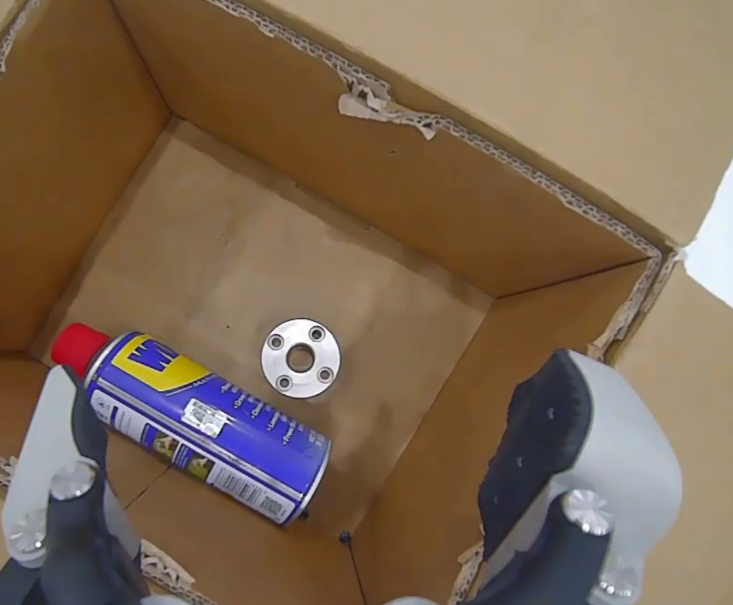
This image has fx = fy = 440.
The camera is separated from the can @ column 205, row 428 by 0.25 m.
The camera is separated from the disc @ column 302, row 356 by 0.32 m.
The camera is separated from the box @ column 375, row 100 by 0.20 m.
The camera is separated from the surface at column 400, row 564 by 0.23 m.
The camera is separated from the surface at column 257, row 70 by 0.22 m.
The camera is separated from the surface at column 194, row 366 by 0.27 m.
